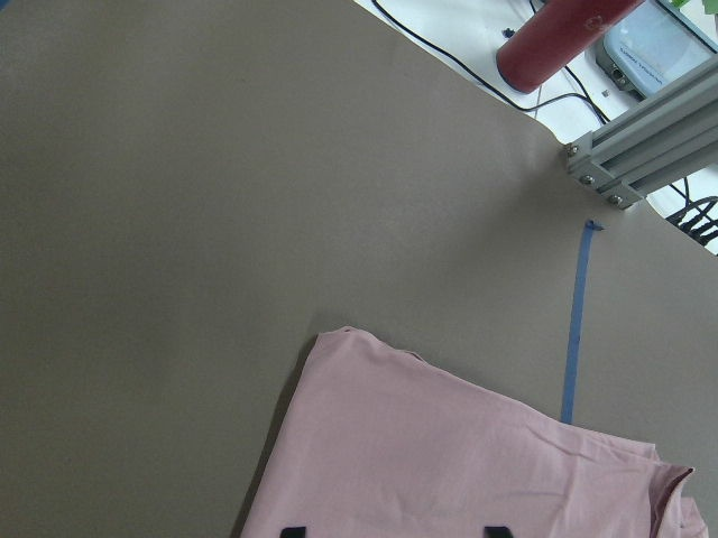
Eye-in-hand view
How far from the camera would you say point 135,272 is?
Roughly 0.251m.
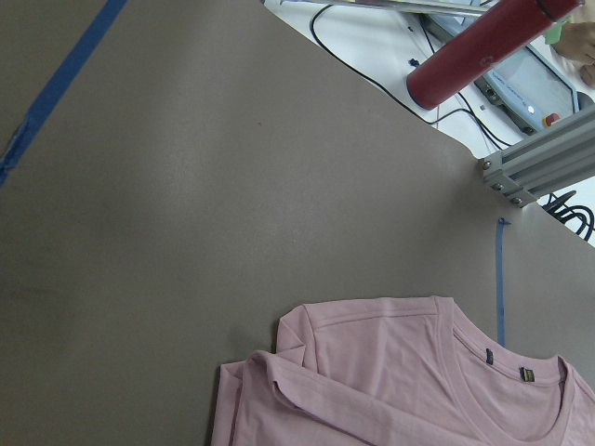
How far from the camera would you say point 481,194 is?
Roughly 0.452m.
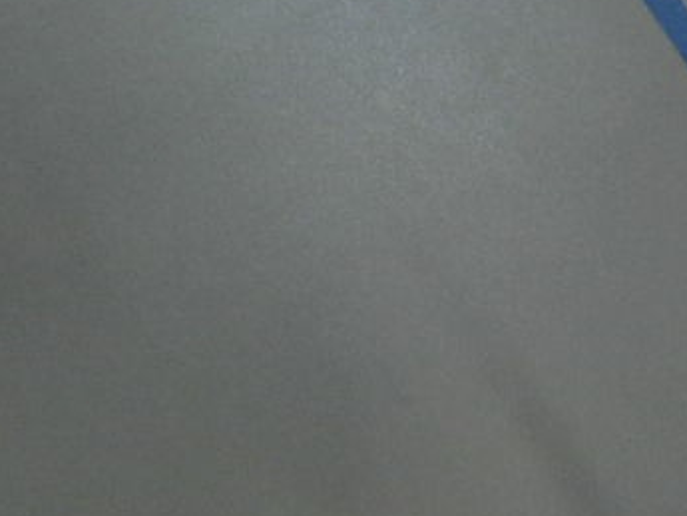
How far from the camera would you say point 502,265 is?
Roughly 0.268m.
